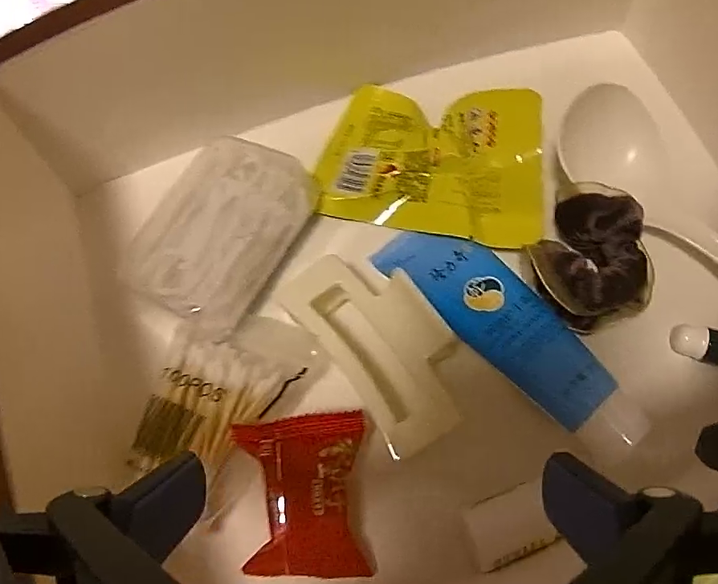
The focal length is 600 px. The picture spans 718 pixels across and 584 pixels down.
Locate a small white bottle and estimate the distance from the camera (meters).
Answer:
[509,527], 0.210 meters

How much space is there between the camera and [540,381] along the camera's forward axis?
0.758 ft

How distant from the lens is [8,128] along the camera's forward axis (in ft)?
0.725

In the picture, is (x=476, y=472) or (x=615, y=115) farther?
(x=615, y=115)

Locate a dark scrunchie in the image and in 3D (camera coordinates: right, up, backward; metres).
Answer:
(597, 262), at (0.101, 0.013, -0.239)

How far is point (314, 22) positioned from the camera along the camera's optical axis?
0.252 m

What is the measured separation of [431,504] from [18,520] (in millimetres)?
182

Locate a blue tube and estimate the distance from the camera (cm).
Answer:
(501, 334), 24.3 cm

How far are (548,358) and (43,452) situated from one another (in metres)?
0.190

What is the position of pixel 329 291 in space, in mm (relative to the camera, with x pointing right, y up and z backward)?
(-12, 0, -244)

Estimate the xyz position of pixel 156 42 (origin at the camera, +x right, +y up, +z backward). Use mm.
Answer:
(-86, 106, -228)

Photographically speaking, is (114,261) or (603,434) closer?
(603,434)

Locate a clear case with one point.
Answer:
[220, 222]

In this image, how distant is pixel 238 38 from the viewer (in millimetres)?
245

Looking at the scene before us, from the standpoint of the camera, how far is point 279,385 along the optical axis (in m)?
0.235

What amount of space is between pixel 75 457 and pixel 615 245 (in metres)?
0.228

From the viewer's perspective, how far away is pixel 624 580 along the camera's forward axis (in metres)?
0.066

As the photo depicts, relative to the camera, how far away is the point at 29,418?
16.4 cm

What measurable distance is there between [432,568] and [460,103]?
214mm

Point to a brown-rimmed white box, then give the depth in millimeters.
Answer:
(308, 45), 265 millimeters

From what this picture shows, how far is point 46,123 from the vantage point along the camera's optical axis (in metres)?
0.240

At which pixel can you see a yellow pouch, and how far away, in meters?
(437, 165), 0.272 meters
